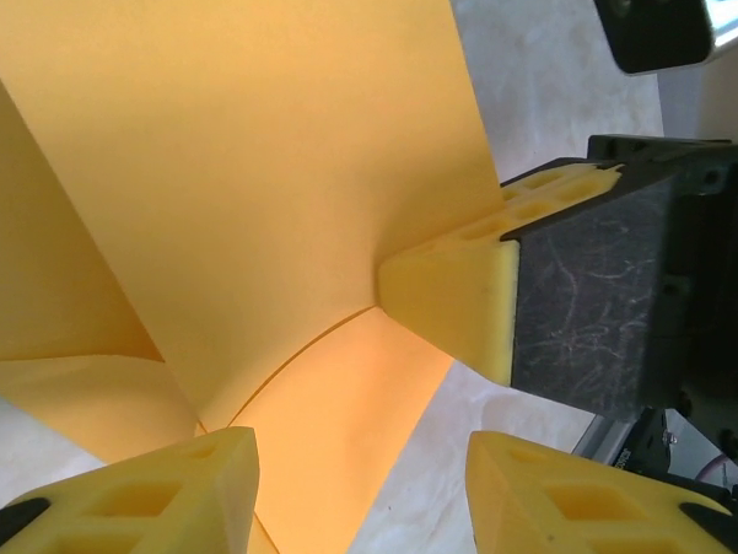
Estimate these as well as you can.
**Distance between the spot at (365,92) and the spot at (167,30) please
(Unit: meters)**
Estimated: 0.039 m.

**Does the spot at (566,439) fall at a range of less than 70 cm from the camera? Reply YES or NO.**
YES

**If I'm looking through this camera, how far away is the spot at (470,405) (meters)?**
Close to 0.240 m.

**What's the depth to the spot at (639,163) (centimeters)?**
The depth is 10.4 cm.

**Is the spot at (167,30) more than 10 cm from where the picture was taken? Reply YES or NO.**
NO

